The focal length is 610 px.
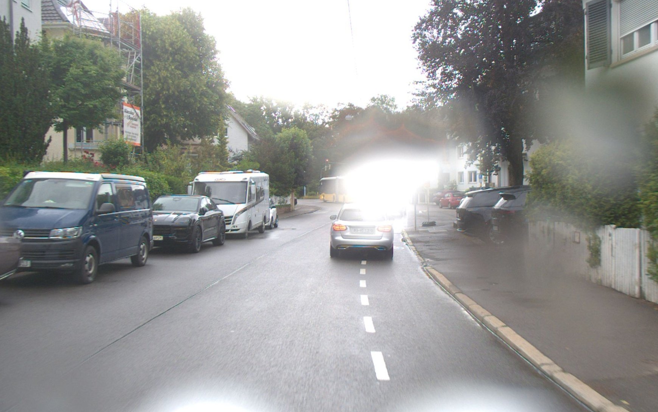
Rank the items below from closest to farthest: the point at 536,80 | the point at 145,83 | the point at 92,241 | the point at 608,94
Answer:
the point at 92,241 < the point at 608,94 < the point at 536,80 < the point at 145,83

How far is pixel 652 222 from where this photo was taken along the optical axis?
336 inches

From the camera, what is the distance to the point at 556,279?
11286 millimetres

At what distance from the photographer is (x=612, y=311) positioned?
26.5 ft

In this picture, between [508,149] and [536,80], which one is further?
[536,80]

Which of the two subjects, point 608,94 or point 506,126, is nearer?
point 608,94

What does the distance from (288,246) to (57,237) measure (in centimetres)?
1038

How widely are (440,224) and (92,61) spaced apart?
19.5 meters

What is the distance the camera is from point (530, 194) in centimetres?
1447

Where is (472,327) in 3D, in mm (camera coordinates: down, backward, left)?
(1486, -7884, -1845)

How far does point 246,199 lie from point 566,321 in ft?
67.2

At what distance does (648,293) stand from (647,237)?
79 cm

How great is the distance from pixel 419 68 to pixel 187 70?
2403 cm

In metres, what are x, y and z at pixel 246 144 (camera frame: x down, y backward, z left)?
(-5.93, -62.39, 8.38)

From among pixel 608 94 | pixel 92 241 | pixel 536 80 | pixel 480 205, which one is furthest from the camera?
pixel 536 80

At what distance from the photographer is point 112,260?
12304 mm

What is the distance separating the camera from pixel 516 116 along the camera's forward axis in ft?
64.6

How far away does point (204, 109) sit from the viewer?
42.1 metres

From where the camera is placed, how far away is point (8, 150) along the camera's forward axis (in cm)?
1805

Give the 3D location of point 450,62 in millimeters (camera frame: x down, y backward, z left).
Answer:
(-4494, -20141, -4021)

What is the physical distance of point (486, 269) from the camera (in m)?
13.3

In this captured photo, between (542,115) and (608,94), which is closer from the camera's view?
(608,94)

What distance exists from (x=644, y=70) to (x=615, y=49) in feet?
4.16
